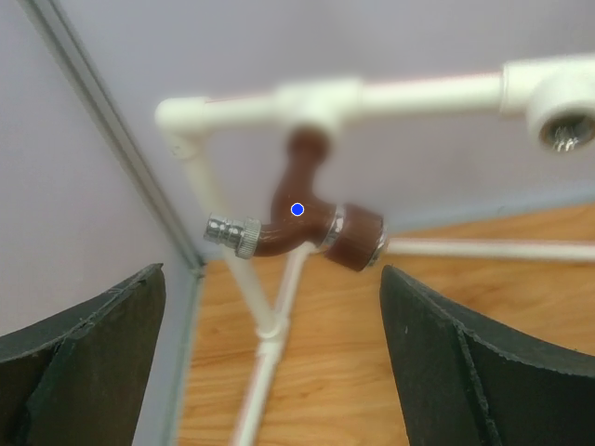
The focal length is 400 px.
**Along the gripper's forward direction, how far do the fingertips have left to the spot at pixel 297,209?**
~7.2 cm.

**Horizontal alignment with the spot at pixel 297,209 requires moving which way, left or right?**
Right.

